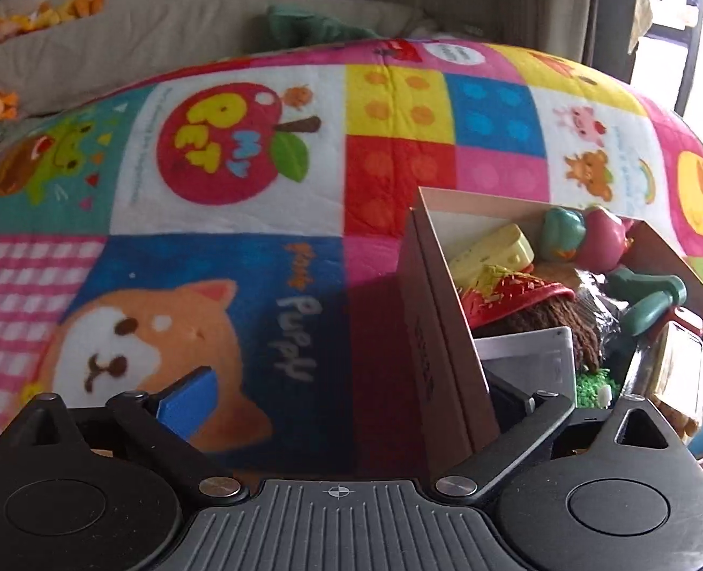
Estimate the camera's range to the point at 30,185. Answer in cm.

Somewhere near 28.9 centimeters.

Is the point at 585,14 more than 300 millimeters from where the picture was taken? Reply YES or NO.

YES

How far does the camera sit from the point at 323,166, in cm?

That's 32.1 centimeters.

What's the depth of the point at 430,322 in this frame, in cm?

Maybe 18.7 centimeters.

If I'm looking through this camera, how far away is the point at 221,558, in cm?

Maybe 4.4 centimeters.

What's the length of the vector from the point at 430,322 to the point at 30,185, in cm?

Best guess: 38.2 centimeters.

